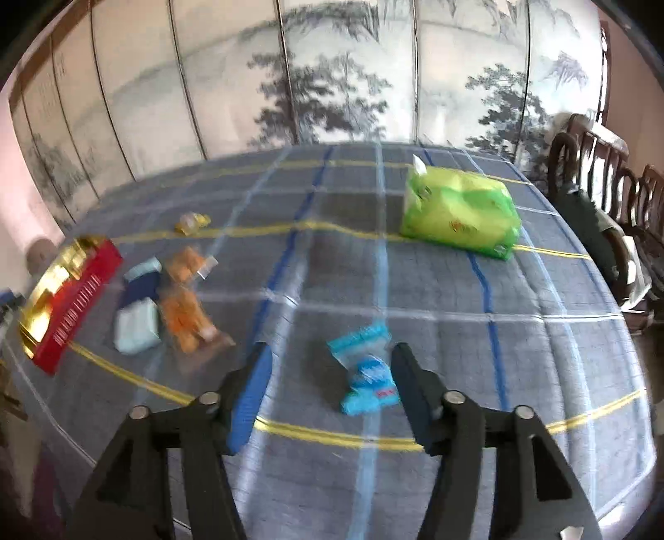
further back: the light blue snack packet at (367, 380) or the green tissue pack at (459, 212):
The green tissue pack
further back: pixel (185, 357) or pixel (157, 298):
Pixel (157, 298)
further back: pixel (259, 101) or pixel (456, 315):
Pixel (259, 101)
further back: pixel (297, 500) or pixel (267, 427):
Pixel (267, 427)
